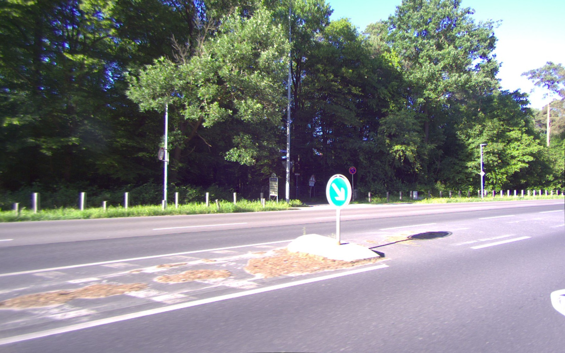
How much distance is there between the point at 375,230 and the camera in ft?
27.8

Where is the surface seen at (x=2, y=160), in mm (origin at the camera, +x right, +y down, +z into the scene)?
(-13911, -881, 14282)

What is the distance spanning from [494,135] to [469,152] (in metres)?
3.83

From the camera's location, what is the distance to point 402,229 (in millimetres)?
8627

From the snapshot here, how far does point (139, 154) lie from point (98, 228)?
38.4ft

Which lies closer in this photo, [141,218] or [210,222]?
[210,222]

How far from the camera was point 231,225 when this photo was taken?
8.89 meters

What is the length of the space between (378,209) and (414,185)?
16.6 m

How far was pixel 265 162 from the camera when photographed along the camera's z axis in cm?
3529

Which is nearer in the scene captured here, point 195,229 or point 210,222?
point 195,229

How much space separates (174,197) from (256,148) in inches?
224

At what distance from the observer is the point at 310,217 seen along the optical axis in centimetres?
1092

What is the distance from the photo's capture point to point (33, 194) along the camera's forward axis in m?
14.3

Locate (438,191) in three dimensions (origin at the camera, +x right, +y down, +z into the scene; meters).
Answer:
(14.40, 1.16, 27.04)

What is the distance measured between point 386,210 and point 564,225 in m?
6.10

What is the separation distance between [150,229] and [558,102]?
182 feet

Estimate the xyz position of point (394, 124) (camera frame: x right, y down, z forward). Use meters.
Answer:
(10.14, -4.83, 26.70)

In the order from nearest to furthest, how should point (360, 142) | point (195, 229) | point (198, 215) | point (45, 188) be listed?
1. point (195, 229)
2. point (198, 215)
3. point (45, 188)
4. point (360, 142)

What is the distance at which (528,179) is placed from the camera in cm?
3673

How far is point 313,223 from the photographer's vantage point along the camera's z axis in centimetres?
961

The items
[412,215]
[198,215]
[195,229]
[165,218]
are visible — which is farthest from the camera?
[412,215]

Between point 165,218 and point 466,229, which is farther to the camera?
point 165,218

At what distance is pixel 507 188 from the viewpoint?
4134cm
